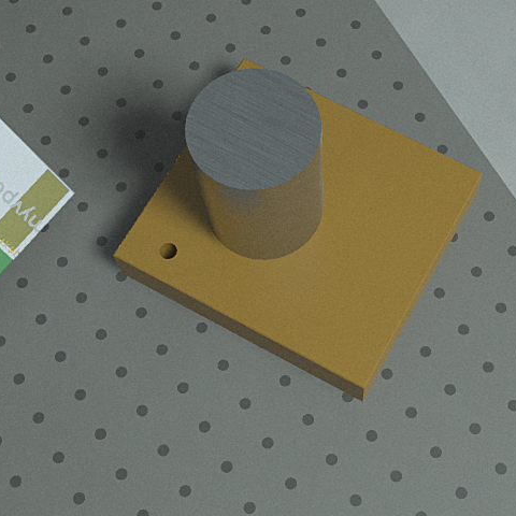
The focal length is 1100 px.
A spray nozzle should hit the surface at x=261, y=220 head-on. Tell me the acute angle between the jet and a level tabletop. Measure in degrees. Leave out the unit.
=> 0
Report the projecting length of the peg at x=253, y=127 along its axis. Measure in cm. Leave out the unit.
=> 6.3
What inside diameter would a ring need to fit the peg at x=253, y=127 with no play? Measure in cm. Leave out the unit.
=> 4.4
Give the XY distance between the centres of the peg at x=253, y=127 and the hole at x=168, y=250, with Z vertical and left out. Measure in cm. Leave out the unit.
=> 4.0
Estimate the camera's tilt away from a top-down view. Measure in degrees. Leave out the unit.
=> 21
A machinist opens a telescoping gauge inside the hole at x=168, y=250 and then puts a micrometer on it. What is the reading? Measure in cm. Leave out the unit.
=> 0.7
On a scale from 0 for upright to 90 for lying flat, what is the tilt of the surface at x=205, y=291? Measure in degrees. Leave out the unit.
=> 90
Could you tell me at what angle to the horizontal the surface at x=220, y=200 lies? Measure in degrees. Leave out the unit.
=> 90
